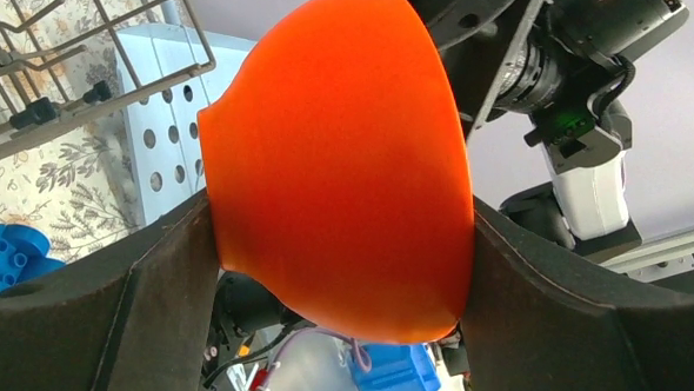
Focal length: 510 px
Question: In this picture, how far from the camera is the bowl located at column 339, row 157? Roughly is fine.
Answer: 12 centimeters

